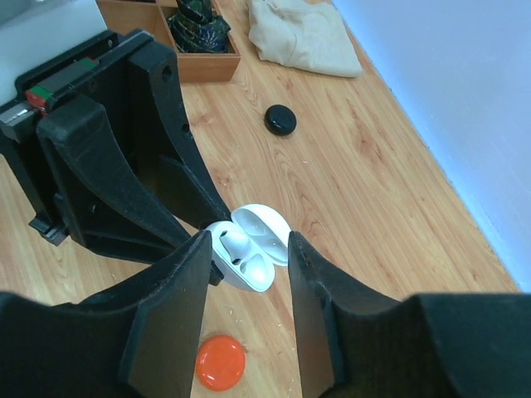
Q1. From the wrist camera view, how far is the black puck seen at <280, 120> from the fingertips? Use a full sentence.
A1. Measured from the fingertips, the black puck seen at <280, 120> is 14 inches away.

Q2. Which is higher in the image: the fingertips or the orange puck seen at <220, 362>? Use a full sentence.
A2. The fingertips are higher in the image.

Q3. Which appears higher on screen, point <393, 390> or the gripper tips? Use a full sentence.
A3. In the frame, the gripper tips appear higher than point <393, 390>.

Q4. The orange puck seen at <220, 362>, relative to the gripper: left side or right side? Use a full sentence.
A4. Aligning the TCP with the orange puck seen at <220, 362> requires a shift to the left.

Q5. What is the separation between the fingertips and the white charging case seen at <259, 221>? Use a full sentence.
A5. The distance from the fingertips to the white charging case seen at <259, 221> is 1 inch.

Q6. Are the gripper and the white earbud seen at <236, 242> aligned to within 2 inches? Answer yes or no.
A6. yes

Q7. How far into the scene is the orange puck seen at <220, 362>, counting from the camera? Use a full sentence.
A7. The range from the camera to the orange puck seen at <220, 362> is 12 inches.

